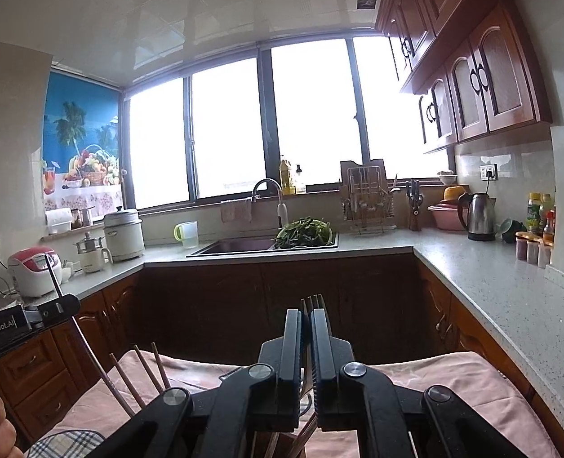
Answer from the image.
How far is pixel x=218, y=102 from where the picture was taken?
200 cm
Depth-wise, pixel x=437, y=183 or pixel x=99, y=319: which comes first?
Pixel x=99, y=319
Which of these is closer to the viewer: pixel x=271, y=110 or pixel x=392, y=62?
Pixel x=392, y=62
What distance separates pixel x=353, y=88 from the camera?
179 cm
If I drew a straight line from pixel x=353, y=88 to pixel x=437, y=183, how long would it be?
90 cm
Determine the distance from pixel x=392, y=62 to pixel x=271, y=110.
94 cm
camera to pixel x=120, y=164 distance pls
213 cm
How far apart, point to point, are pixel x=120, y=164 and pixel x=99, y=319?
158 cm
